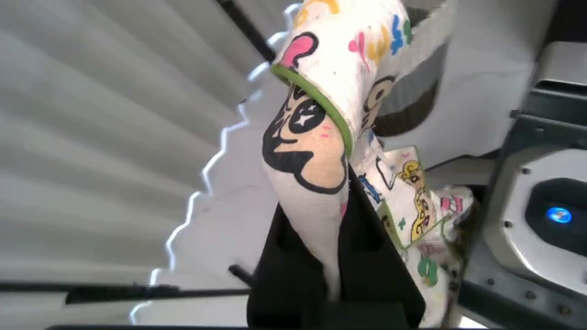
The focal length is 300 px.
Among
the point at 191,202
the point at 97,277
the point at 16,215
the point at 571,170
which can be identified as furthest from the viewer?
the point at 191,202

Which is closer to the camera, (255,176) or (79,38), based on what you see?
(79,38)

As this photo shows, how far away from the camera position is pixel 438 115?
3.647ft

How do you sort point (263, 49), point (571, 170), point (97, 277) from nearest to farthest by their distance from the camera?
point (571, 170) → point (263, 49) → point (97, 277)

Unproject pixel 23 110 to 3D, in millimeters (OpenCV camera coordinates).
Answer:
(-805, -169, 889)

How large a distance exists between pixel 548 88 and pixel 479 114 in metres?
0.832

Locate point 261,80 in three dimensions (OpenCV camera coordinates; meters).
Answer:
(-0.153, -0.459, 1.591)

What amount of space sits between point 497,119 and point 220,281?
1254 millimetres

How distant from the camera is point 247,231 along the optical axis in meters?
1.325

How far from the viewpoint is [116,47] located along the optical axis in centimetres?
103.1

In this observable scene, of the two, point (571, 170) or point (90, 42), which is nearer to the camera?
point (571, 170)

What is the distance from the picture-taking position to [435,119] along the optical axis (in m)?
1.113

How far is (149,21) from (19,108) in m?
0.506

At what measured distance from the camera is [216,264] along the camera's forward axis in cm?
134.0

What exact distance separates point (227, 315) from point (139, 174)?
69.7 centimetres

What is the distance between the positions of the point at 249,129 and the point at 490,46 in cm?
108.4

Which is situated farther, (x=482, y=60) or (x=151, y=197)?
(x=151, y=197)

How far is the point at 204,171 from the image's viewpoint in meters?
1.531

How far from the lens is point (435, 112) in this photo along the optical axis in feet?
3.682

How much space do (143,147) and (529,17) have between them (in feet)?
5.154

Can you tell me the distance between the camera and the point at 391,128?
109.9 centimetres

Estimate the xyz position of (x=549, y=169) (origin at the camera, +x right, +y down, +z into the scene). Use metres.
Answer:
(0.273, 0.003, 0.310)

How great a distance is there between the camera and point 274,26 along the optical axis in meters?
1.613
